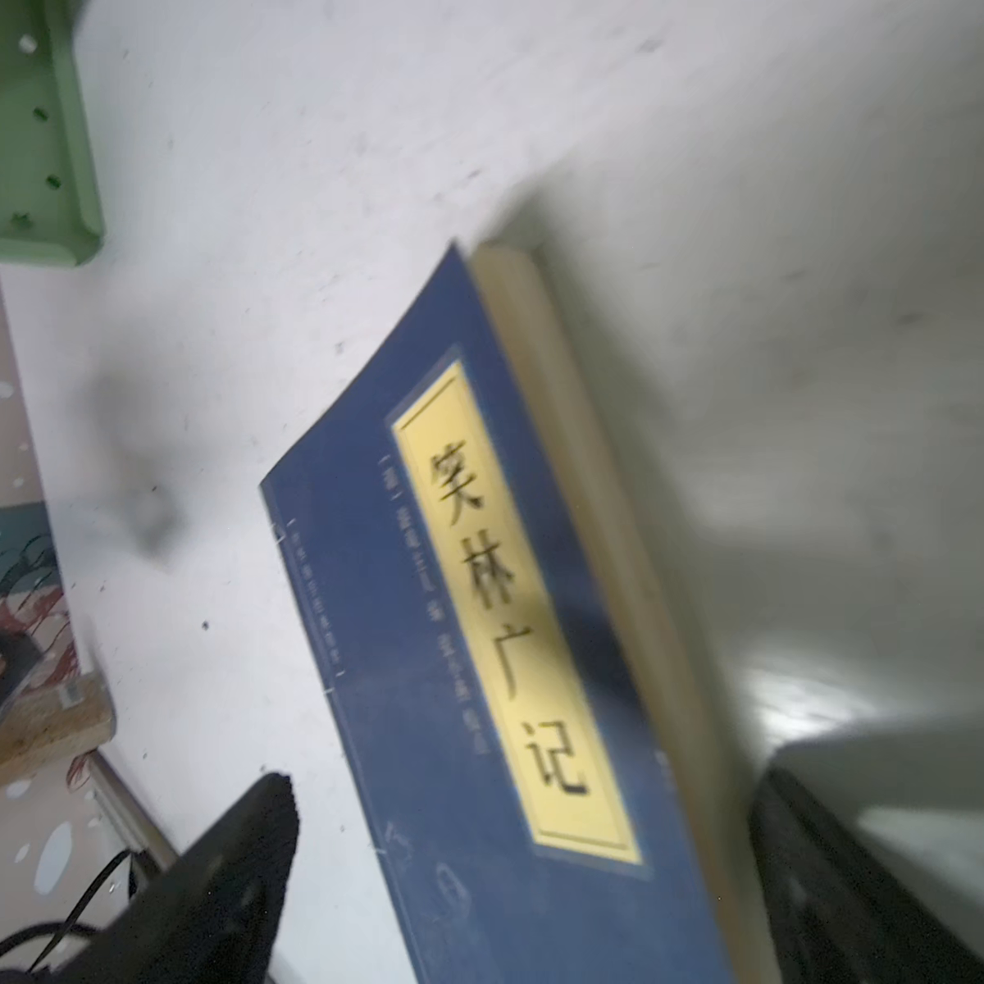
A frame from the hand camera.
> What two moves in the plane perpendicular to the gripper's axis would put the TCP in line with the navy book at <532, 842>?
2 mm to the right, 29 mm down
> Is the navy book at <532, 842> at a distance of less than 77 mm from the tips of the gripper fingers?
yep
